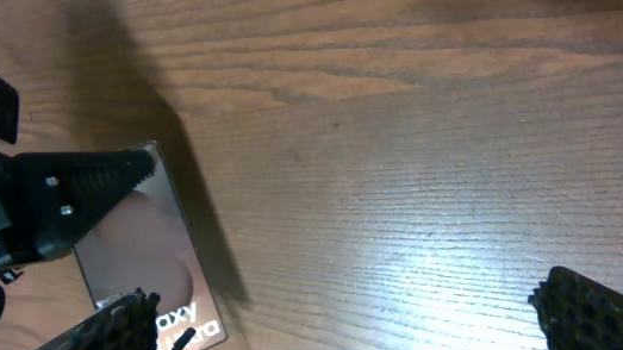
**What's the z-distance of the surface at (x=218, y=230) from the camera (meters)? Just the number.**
0.320

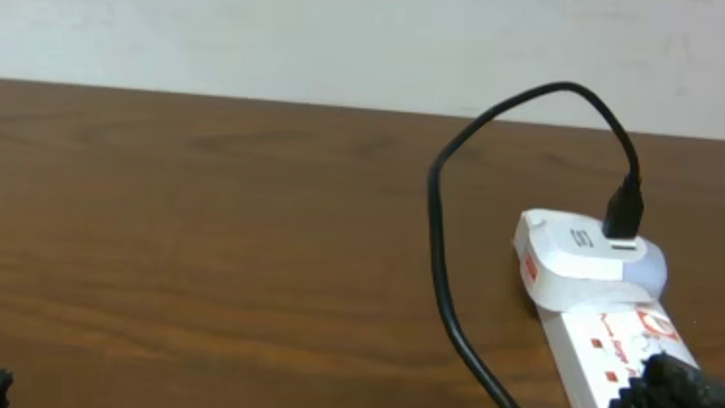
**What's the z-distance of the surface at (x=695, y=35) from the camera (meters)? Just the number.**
0.585

